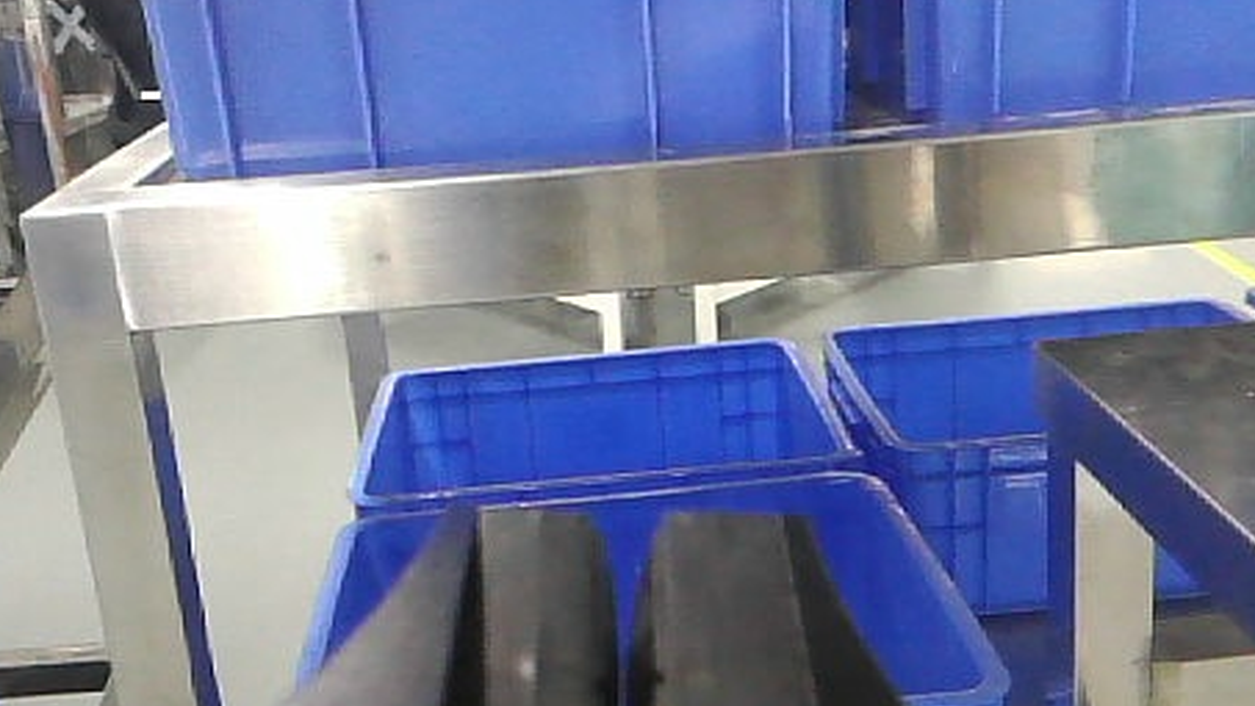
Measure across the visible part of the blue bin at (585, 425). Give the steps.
Physical size ≈ 42.1 cm
Edges: (362, 446), (826, 403)
Size in the image = √((826 − 362)² + (446 − 403)²) = 466 px
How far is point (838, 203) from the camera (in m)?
0.61
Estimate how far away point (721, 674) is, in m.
0.09
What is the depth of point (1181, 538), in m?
0.51
